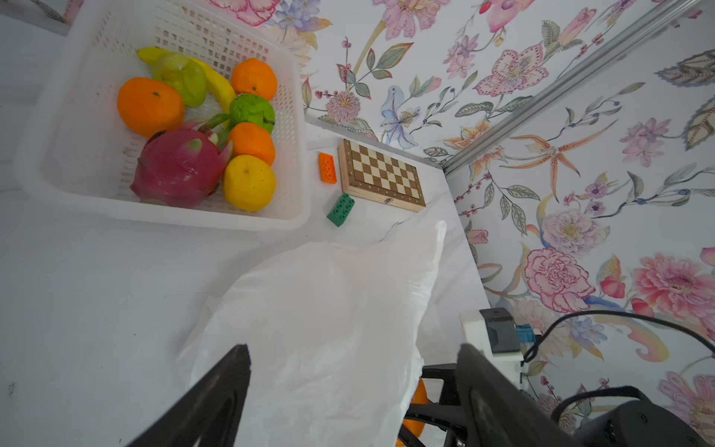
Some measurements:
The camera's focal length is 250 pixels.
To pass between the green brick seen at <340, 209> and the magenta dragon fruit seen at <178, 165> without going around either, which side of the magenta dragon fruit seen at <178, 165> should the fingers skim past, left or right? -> right
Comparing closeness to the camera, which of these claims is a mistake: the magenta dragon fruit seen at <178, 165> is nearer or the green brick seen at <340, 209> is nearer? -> the green brick is nearer
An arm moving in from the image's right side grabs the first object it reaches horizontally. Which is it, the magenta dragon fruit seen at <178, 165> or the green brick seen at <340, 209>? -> the green brick
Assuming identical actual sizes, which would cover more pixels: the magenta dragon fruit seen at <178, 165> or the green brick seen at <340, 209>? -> the magenta dragon fruit
